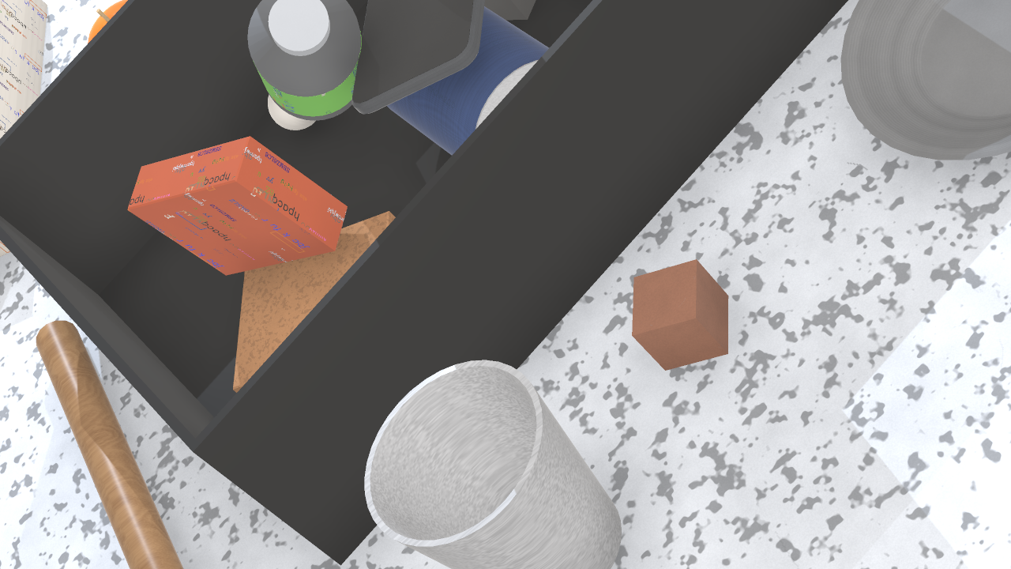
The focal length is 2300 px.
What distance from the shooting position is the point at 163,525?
1.196 metres

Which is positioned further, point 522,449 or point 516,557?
point 522,449

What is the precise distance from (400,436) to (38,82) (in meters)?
0.566

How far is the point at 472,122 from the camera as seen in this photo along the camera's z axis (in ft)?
3.756

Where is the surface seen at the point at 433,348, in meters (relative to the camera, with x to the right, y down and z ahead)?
(-0.035, 0.031, 1.102)

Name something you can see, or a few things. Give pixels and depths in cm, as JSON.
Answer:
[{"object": "cup", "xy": [474, 469], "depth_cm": 106.0}, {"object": "block", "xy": [680, 315], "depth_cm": 105.5}]

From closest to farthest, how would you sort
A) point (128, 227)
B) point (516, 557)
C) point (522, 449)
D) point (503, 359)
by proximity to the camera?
point (516, 557) < point (522, 449) < point (503, 359) < point (128, 227)

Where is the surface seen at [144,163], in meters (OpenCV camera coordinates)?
(-0.207, -0.070, 1.321)

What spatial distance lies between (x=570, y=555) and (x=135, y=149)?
0.431 meters

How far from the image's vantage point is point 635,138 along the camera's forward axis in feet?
3.655

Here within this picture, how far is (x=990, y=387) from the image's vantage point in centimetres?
98.5

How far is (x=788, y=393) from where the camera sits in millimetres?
1041

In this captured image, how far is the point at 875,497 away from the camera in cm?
98.7

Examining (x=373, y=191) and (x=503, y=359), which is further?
(x=373, y=191)

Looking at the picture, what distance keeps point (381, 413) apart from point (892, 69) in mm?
295

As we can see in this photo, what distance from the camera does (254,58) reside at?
3.857 feet

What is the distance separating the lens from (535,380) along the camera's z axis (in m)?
1.128

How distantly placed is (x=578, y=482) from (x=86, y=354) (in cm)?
40.2
